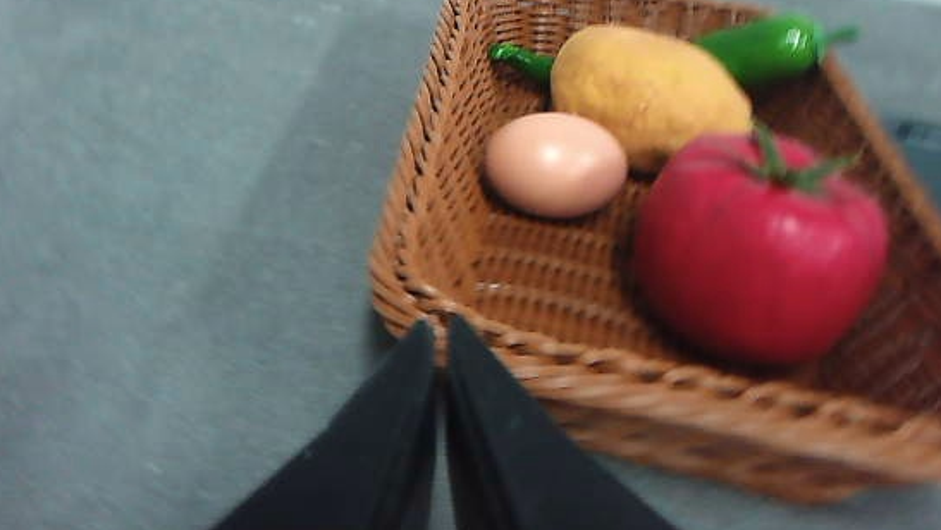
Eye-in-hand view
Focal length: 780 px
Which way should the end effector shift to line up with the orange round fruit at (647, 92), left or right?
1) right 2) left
1) right
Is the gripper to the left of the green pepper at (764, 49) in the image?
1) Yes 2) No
1) Yes
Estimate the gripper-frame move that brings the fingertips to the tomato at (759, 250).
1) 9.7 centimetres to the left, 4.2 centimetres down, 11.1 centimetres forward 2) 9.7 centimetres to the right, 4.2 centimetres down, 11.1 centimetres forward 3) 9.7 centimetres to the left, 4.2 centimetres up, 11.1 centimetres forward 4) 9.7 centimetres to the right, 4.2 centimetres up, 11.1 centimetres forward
2) 9.7 centimetres to the right, 4.2 centimetres down, 11.1 centimetres forward
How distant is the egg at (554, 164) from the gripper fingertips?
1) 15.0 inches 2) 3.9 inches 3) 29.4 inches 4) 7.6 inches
4) 7.6 inches
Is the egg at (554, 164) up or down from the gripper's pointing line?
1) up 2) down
2) down
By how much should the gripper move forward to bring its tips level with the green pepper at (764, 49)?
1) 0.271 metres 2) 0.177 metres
1) 0.271 metres
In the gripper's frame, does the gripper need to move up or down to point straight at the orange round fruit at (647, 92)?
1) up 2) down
2) down
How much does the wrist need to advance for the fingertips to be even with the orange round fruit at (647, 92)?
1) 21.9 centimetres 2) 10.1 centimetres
1) 21.9 centimetres
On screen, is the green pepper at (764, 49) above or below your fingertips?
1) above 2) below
1) above
